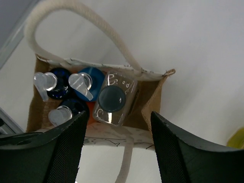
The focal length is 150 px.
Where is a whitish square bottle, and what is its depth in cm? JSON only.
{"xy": [113, 99], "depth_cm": 18.4}
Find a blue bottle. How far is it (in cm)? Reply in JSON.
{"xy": [91, 78], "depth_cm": 22.2}
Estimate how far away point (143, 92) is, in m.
0.352
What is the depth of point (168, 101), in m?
0.350
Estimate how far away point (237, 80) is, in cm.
32.8
